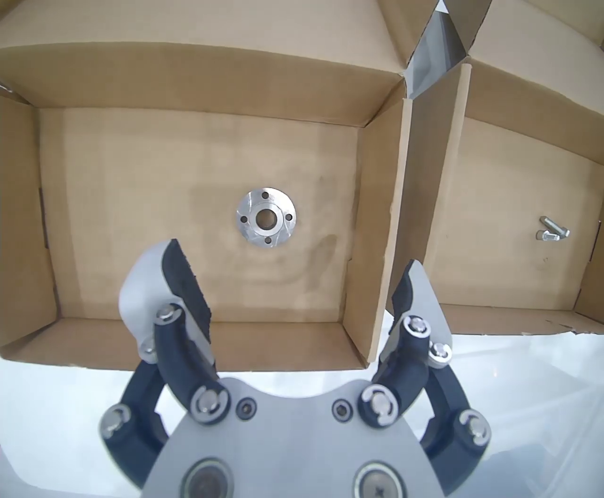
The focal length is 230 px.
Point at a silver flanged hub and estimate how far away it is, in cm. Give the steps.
Position in the image: (265, 213)
Endpoints: (266, 187), (266, 247)
Span in the image = 247 - 187 = 60 px
Real span ≈ 5.6 cm
Distance = focal length * real span / span in the image = 230 * 5.6 / 60 = 21.5 cm
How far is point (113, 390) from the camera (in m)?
0.24
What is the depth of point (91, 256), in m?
0.21
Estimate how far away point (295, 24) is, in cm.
14.5
